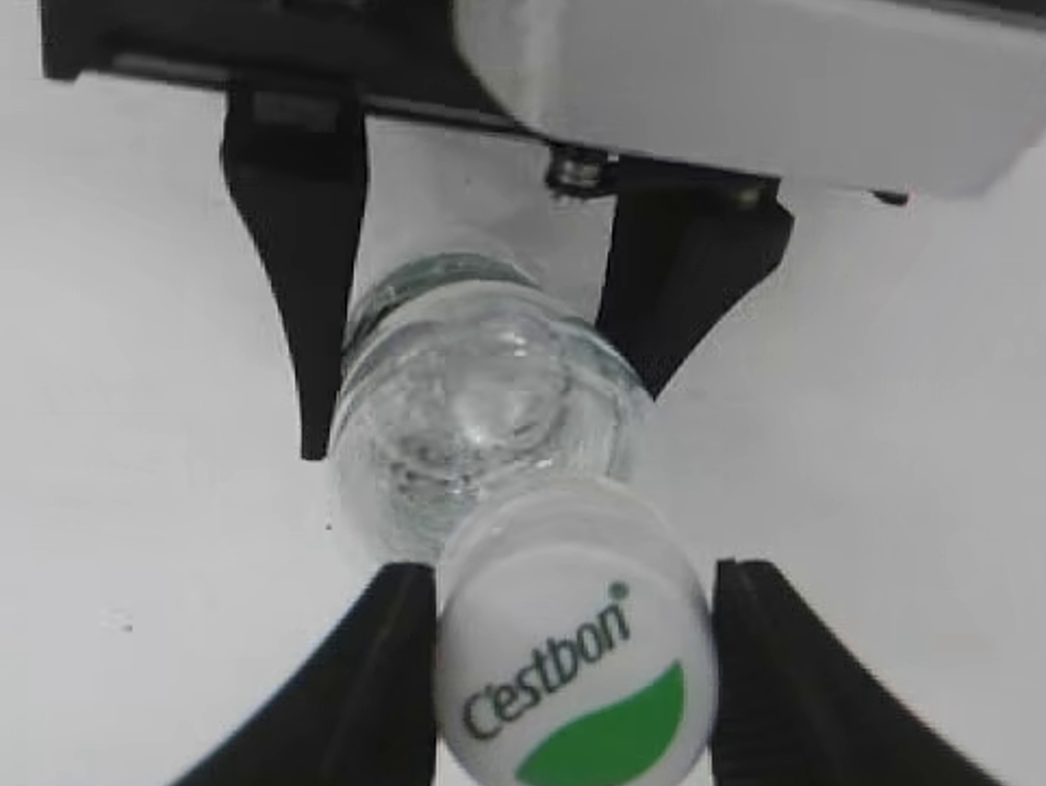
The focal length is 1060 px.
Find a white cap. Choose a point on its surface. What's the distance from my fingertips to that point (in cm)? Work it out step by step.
Where the fingertips would meet: at (578, 644), depth: about 12.1 cm
White cap: at (573, 680), depth: about 10.5 cm
Ahead = object depth - fingertip depth = 10.5 - 12.1 = -1.6 cm
Right of the fingertips: about 0.0 cm
Down from the fingertips: about 0.0 cm
Straight-line distance = sqrt(ahead^2 + right^2 + down^2) = sqrt((-1.6)^2 + 0.0^2 + 0.0^2) = 1.6 cm
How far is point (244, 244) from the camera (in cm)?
26.2
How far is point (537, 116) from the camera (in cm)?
11.4
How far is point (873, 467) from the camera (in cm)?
31.3
